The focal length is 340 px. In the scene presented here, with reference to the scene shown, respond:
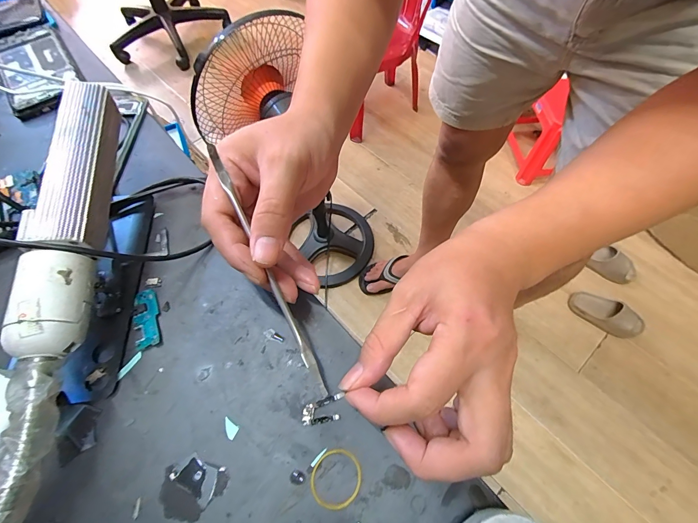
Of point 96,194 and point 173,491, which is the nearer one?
point 173,491

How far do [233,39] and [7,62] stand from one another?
1.179 feet

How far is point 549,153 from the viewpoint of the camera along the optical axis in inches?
43.91

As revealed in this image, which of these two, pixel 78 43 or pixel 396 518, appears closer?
pixel 396 518

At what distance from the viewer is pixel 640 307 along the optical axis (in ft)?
3.48

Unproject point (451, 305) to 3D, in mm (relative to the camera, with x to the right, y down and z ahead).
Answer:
(56, 24, 186)

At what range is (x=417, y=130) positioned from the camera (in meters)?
1.41

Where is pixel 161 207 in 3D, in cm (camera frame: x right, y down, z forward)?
(-16.0, -4.6, 29.0)

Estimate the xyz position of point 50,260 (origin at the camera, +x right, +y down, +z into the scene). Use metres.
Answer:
(-0.172, -0.001, 0.195)

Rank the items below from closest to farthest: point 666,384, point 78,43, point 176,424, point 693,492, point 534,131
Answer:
point 176,424, point 78,43, point 693,492, point 666,384, point 534,131

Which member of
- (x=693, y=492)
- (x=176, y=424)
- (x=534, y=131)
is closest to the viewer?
(x=176, y=424)

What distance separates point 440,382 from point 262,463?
0.11m

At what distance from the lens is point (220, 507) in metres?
0.19

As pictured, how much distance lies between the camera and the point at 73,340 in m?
0.19

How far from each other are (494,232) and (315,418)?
168 mm

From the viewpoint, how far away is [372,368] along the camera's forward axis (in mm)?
204

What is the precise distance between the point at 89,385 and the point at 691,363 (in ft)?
4.48

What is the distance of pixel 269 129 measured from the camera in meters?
0.23

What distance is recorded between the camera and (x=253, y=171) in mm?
226

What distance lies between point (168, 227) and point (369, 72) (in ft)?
0.75

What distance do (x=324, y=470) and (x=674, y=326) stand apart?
1.28 meters

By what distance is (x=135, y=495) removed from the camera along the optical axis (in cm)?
19.1
